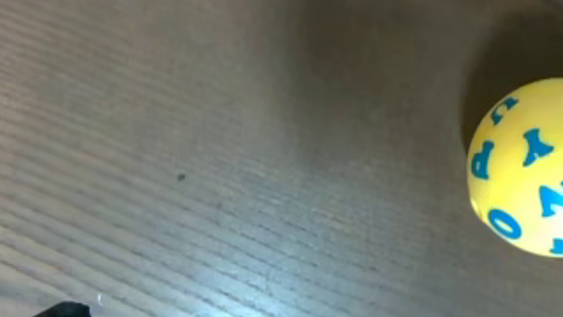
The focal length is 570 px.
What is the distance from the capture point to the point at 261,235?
251 mm

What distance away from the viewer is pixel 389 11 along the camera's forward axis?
0.243 metres

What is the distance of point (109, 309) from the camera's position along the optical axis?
259 millimetres

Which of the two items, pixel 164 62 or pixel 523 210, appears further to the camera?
pixel 164 62

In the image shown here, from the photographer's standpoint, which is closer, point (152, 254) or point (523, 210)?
point (523, 210)

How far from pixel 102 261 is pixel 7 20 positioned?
0.112m

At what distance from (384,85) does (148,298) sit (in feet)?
0.448

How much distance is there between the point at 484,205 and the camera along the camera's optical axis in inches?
7.87

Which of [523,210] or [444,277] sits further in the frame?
[444,277]

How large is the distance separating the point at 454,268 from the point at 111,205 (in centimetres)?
15.0

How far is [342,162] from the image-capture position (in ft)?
0.808

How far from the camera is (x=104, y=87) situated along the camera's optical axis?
10.14 inches

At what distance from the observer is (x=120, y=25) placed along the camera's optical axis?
0.842ft

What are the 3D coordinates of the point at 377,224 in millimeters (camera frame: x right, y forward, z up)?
(42, 245, -28)

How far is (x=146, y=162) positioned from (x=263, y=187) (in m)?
0.051

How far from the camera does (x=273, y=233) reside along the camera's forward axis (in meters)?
0.250

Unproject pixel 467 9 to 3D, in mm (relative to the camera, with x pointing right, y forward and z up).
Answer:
(81, 239, 65)

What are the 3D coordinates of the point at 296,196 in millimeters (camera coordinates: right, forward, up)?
(7, 249, -16)

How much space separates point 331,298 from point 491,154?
9.7cm

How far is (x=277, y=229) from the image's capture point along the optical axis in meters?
0.250

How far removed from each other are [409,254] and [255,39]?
114 millimetres
